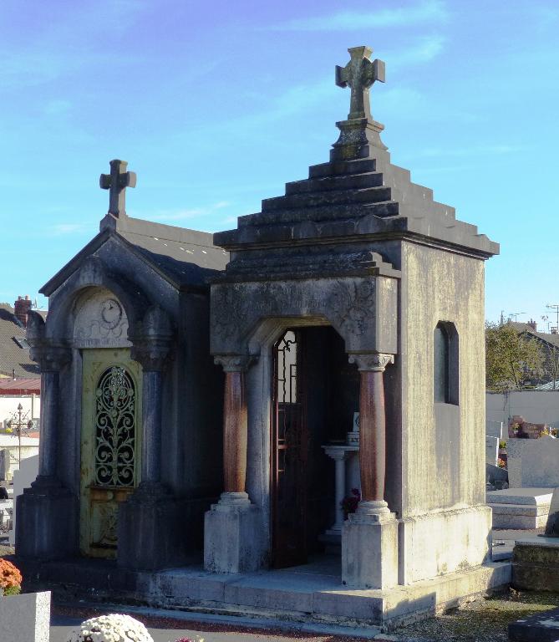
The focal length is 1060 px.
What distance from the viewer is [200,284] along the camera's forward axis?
1166 cm

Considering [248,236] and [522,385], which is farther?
[522,385]

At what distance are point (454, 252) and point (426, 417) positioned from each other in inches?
74.5

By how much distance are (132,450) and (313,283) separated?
3.00m

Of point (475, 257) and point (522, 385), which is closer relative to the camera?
point (475, 257)

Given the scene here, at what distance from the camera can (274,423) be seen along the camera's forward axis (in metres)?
11.1

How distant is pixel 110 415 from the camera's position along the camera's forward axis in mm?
11969

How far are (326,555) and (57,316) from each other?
410cm

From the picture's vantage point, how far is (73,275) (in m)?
12.0

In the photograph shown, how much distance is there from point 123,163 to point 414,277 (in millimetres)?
3928

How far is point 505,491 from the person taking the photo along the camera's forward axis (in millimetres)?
17578

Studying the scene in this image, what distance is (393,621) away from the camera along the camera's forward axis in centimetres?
944

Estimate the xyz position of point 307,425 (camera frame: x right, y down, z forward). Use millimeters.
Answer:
(319, 1167, 11945)

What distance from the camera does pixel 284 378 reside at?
11562 mm

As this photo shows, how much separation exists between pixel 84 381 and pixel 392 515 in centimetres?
406

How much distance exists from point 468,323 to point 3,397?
38.4m

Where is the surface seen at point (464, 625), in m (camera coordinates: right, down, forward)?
(1.69, 2.79, 9.74)

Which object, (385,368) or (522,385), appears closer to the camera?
(385,368)

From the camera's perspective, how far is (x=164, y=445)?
1134 centimetres

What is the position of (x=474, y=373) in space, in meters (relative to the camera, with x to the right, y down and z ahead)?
(2.16, 0.58, 11.81)

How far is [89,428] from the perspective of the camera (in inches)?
476
